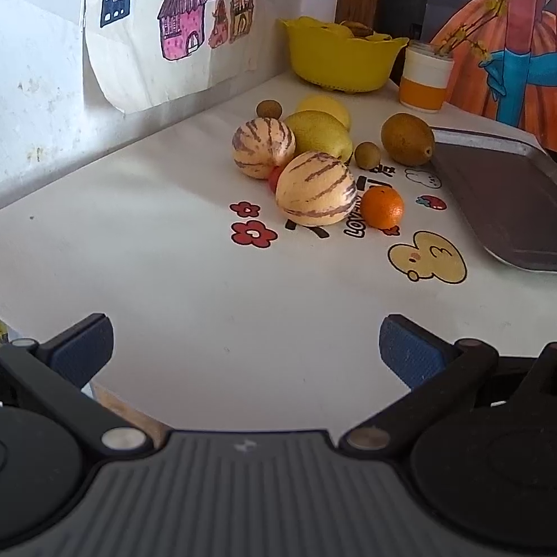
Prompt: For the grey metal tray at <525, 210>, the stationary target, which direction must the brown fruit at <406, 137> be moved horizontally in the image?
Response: right

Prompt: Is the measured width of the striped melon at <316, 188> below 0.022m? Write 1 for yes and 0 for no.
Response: 0

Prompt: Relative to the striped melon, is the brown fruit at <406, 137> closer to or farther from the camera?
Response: farther

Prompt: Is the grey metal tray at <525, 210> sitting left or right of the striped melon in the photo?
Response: right

